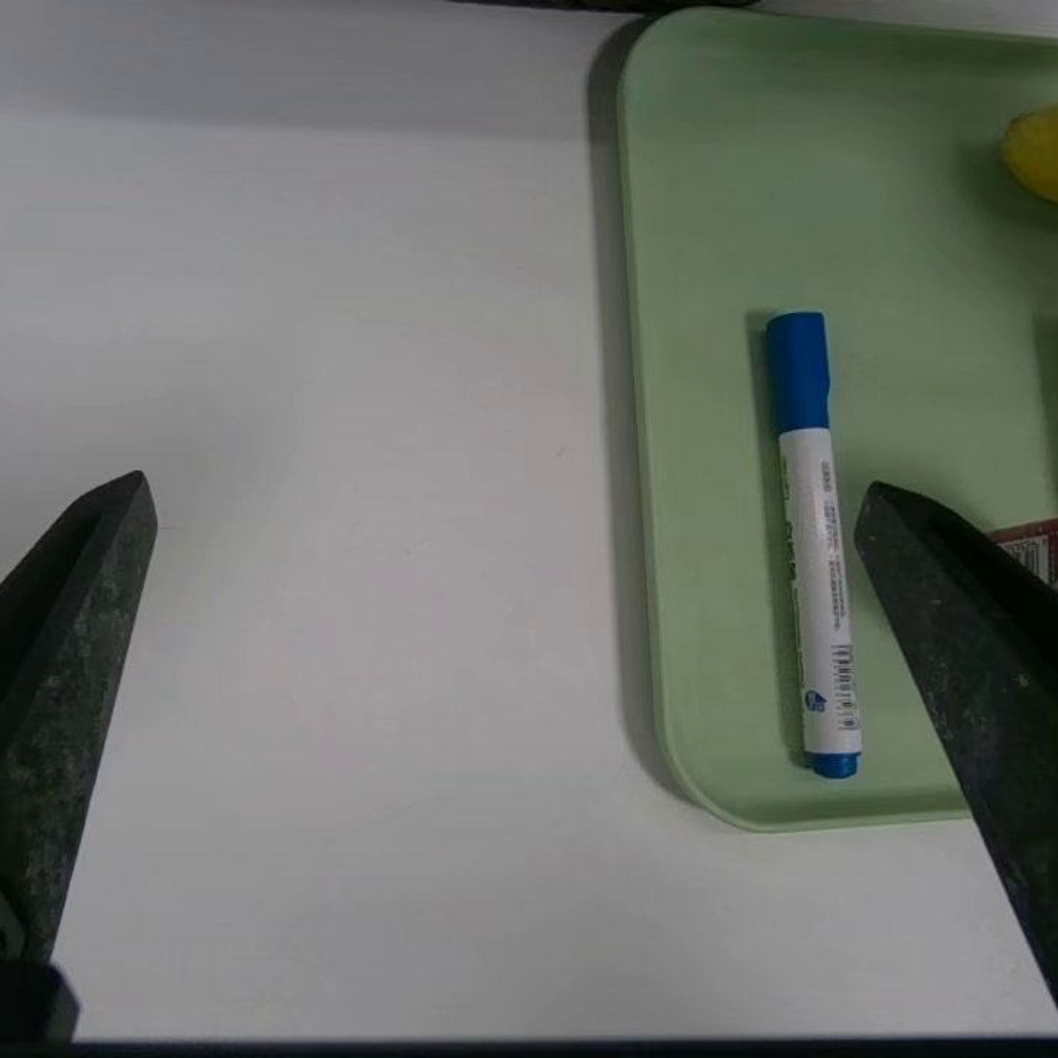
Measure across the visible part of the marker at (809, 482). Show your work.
Physical size ~ 14.4 cm
Edge pixels: (793, 313), (837, 778)
Size in the image = sqrt((837 - 793)**2 + (778 - 313)**2) = 467 px
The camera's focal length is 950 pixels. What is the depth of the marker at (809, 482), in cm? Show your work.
Distance = focal length * physical size / size in the image = 950 * 14.4 / 467 = 29.3 cm
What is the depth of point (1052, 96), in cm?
34.7
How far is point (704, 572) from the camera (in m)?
0.30
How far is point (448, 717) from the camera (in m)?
0.28
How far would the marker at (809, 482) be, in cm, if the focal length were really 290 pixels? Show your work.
Distance = focal length * physical size / size in the image = 290 * 14.4 / 467 = 8.9 cm
